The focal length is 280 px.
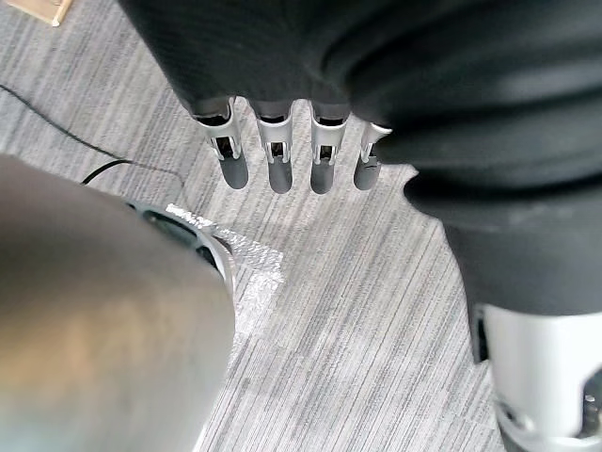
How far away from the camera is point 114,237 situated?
0.105 m

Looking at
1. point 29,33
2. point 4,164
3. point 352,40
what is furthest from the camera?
point 29,33

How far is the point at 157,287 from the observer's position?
110mm

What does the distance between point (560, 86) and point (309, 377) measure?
0.620 metres

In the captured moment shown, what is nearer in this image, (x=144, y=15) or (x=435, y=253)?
(x=144, y=15)

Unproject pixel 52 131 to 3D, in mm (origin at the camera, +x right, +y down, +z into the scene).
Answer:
(-479, -193, 528)

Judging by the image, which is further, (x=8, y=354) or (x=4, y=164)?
(x=4, y=164)

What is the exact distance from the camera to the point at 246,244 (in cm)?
56.3

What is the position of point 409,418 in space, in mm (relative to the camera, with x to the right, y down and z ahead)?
(215, 392, 608)

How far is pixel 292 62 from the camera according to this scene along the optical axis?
7.0cm

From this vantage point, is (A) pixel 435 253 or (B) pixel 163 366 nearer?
(B) pixel 163 366

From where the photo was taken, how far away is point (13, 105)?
520mm

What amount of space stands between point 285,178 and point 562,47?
0.167 metres

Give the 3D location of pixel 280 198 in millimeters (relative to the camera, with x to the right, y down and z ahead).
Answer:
(-55, -72, 559)

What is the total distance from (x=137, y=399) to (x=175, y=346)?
0.023 m

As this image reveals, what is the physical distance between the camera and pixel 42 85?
0.515 metres

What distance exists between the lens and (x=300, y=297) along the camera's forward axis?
56.8 centimetres

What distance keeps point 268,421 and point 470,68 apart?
672mm

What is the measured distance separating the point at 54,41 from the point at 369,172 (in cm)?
69.2

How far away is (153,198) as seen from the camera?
56.1cm

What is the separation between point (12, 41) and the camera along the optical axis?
504 mm

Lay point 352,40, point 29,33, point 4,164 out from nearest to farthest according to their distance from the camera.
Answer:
1. point 352,40
2. point 4,164
3. point 29,33

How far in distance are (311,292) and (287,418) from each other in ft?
0.855
